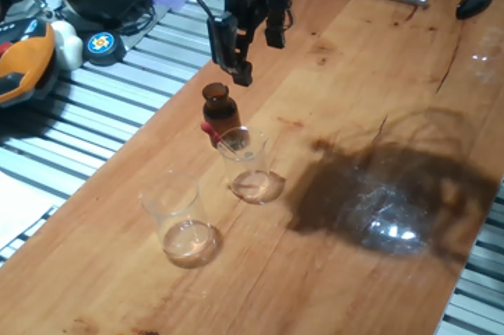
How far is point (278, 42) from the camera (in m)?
0.85
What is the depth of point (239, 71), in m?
0.78
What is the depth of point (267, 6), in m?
0.77
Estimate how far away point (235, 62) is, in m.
0.75
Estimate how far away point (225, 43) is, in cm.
72.8
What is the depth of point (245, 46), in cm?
76.2
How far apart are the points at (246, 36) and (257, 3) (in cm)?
4.3
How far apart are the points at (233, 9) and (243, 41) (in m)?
0.04
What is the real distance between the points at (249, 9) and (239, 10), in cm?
1.9
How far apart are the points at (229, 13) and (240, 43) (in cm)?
4.0
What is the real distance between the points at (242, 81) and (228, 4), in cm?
9.8
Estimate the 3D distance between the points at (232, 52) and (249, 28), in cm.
3.7
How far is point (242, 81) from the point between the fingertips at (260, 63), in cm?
5.3
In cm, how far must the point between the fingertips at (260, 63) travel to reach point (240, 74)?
5.6
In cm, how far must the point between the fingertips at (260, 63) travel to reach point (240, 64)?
5.9
